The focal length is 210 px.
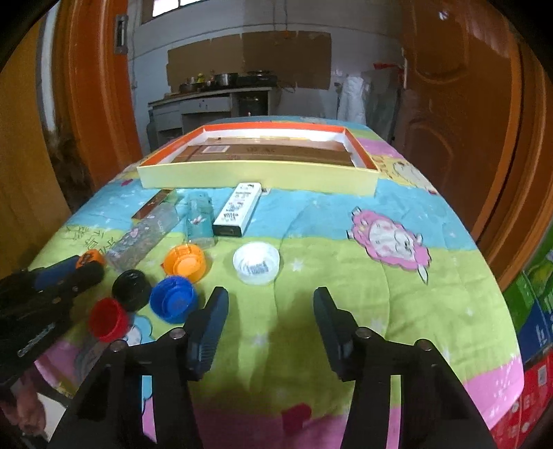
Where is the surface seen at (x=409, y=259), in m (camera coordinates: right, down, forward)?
(0.112, 0.019, 0.148)

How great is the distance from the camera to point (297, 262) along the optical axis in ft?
0.489

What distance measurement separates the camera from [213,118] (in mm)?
1829

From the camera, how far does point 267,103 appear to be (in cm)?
156.9

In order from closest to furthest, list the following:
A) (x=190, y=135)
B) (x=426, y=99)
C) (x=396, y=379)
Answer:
1. (x=396, y=379)
2. (x=190, y=135)
3. (x=426, y=99)

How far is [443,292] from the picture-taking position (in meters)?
0.120

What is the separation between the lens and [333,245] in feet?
0.529

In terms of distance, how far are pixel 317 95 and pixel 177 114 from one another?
4.463 feet

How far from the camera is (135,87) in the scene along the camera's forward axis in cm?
180.3

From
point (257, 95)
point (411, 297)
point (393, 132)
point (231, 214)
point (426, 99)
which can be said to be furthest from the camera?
point (257, 95)

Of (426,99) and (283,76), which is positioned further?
(283,76)

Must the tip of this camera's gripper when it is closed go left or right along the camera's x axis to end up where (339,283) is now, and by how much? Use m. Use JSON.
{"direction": "right", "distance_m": 0.043}

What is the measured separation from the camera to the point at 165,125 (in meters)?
1.683

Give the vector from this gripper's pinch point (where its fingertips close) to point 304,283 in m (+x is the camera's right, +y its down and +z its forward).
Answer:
(0.020, -0.006, 0.006)

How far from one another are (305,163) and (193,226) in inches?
4.86

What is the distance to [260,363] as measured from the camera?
9.6cm

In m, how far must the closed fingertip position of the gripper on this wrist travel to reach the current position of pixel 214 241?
0.066

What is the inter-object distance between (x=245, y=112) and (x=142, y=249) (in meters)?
1.842

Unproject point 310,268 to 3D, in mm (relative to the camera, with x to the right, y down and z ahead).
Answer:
(26, 22, 144)

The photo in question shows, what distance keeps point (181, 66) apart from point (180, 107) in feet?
2.525

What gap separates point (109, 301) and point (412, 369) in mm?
168

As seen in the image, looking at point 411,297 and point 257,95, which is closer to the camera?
point 411,297

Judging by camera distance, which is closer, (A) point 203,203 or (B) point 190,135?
(A) point 203,203

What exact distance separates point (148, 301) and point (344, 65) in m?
2.357

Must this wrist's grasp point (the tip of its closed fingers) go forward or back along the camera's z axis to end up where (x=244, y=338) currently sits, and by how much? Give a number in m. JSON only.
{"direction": "back", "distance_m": 0.022}

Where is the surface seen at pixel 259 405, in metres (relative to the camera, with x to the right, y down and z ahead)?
(-0.006, 0.080, 0.078)

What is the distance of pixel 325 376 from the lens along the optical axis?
0.089 metres
